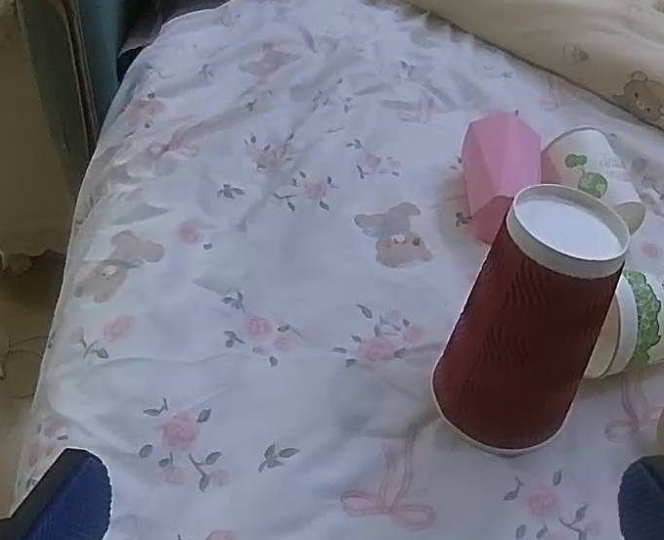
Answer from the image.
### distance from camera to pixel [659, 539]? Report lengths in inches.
3.3

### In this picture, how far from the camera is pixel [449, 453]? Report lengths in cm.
31.1

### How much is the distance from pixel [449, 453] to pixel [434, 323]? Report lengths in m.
0.094

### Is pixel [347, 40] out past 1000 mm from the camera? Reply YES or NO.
NO

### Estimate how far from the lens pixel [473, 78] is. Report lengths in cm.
62.0

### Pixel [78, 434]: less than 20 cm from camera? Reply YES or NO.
NO

